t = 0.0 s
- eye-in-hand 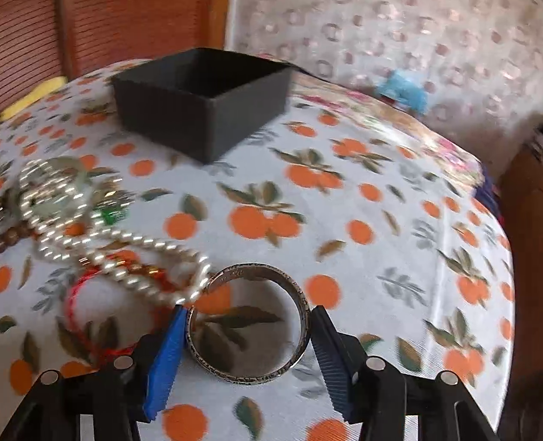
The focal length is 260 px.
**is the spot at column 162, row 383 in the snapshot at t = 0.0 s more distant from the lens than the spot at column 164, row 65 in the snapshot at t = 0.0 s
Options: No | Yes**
No

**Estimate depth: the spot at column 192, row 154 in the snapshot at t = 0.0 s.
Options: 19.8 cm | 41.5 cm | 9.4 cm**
19.8 cm

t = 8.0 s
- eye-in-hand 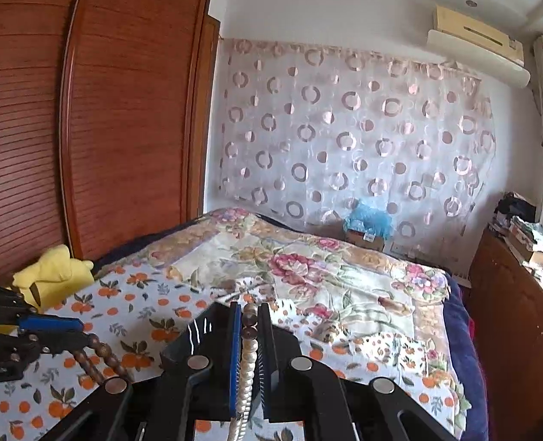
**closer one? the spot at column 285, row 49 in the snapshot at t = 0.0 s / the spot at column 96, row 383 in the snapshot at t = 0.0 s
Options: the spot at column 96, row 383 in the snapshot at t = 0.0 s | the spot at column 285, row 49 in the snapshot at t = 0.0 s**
the spot at column 96, row 383 in the snapshot at t = 0.0 s

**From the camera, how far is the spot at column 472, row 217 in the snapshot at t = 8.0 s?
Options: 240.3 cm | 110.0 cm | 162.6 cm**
162.6 cm

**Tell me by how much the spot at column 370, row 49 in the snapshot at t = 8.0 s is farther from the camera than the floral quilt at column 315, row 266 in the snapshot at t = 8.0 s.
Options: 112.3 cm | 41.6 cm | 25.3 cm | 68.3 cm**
41.6 cm

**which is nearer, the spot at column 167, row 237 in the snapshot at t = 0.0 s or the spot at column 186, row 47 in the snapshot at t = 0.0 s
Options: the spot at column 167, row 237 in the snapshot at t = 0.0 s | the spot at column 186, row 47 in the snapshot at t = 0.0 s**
the spot at column 167, row 237 in the snapshot at t = 0.0 s

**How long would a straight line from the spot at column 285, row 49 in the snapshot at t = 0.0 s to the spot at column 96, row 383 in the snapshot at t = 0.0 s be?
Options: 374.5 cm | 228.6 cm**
228.6 cm

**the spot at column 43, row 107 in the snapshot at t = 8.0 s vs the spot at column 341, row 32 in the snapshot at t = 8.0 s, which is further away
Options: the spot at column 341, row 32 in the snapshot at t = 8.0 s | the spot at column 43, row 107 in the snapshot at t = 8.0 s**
the spot at column 341, row 32 in the snapshot at t = 8.0 s

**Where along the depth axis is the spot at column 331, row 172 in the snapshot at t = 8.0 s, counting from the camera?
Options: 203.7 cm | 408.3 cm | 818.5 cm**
203.7 cm

